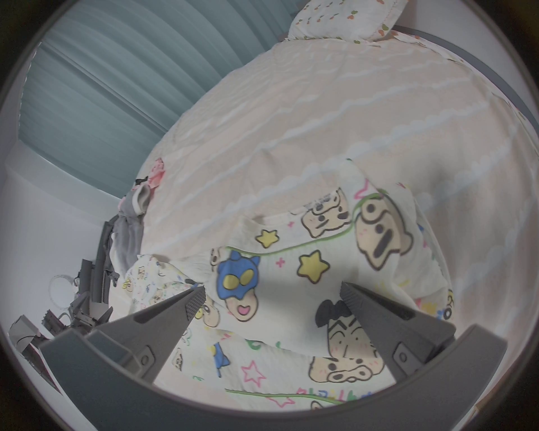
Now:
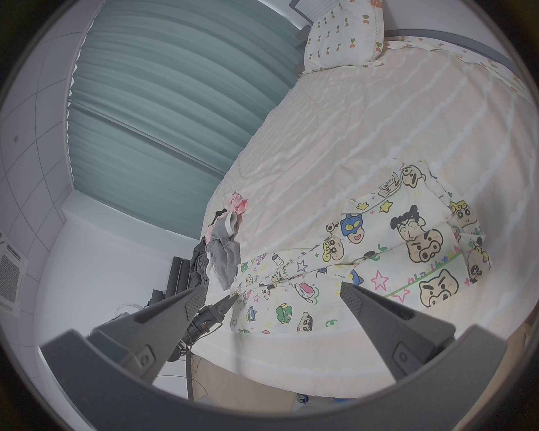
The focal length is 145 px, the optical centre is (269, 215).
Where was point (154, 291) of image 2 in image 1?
[83, 261]
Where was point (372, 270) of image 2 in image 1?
[246, 356]
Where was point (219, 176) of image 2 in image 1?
[160, 134]
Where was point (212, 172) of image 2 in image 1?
[154, 129]
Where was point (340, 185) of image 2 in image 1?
[251, 182]
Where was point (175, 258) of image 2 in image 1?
[105, 224]
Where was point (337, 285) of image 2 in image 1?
[208, 340]
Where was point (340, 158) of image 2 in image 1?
[269, 139]
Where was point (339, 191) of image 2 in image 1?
[247, 192]
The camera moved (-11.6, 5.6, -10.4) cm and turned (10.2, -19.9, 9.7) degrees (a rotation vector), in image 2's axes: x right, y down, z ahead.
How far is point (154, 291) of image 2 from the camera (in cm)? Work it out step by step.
In image 1: (83, 261)
Lens distortion: too large to triangulate
Depth: about 166.6 cm
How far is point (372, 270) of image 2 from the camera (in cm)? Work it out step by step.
In image 1: (246, 356)
Lens distortion: too large to triangulate
Depth: about 17.0 cm
